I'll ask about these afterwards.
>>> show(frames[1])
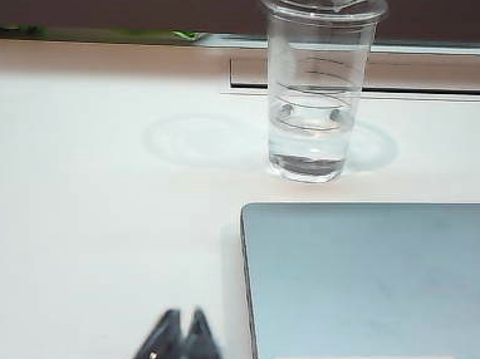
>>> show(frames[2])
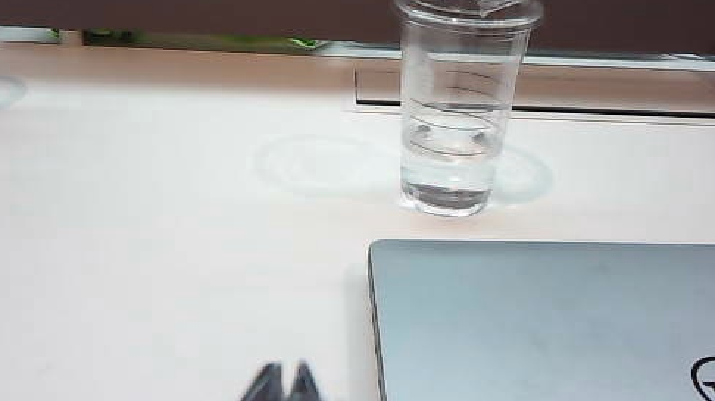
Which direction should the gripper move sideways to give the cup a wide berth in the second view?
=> left
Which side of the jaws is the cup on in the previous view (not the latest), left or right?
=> right
